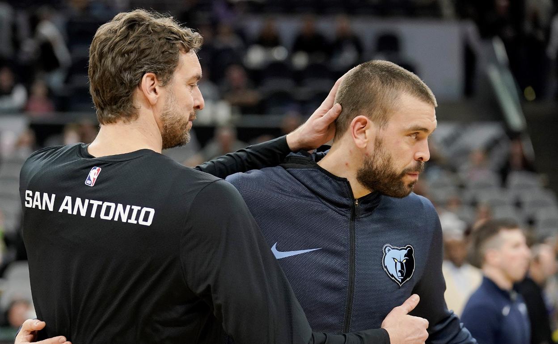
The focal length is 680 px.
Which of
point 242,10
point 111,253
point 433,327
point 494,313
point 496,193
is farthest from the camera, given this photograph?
point 242,10

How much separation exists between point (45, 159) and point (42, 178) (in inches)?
4.1

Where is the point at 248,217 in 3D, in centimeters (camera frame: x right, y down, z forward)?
(-8, 12, 176)

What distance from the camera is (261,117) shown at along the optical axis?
10883mm

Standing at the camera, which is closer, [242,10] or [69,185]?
[69,185]

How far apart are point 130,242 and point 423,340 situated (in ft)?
3.05

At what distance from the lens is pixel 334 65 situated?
12.4m

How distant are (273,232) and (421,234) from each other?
1.69ft

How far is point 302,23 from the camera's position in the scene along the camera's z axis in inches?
547

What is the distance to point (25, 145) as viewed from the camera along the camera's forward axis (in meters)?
9.03

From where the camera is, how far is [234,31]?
12.8m

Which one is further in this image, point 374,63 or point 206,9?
point 206,9

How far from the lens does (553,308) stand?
22.0 ft

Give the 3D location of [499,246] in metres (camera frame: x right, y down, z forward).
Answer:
(1.47, 0.50, 4.53)

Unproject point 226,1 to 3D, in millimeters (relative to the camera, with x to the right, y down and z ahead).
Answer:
(-1084, -3557, 14195)

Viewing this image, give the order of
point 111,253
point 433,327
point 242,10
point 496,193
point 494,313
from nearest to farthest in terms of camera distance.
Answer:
point 111,253
point 433,327
point 494,313
point 496,193
point 242,10

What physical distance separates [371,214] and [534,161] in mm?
10300

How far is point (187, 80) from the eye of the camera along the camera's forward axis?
6.25 ft

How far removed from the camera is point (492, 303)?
166 inches

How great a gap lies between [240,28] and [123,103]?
11.4 m

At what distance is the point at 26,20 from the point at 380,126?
40.4 feet

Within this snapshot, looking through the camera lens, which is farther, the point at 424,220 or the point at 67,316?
the point at 424,220

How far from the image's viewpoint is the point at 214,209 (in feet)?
5.57
